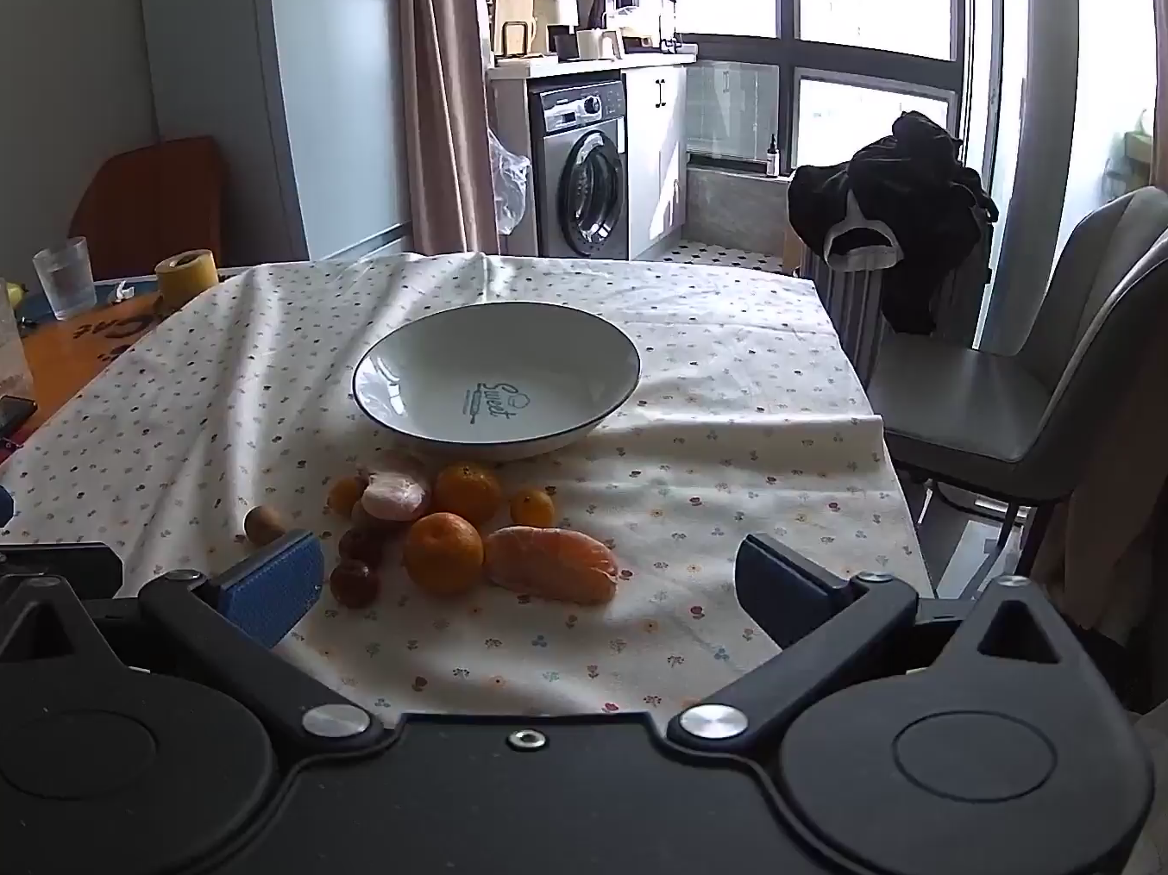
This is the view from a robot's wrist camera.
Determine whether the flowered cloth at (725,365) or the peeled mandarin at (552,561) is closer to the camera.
The peeled mandarin, it seems.
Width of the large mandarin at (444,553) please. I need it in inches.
roughly 1.7in
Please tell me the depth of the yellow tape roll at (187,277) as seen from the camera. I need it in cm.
The depth is 71.7cm.
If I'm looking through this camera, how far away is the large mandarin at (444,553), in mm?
I'd say 315mm.
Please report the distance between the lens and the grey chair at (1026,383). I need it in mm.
Estimated at 986mm.
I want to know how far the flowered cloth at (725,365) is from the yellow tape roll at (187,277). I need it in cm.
About 63.0cm, straight-line.
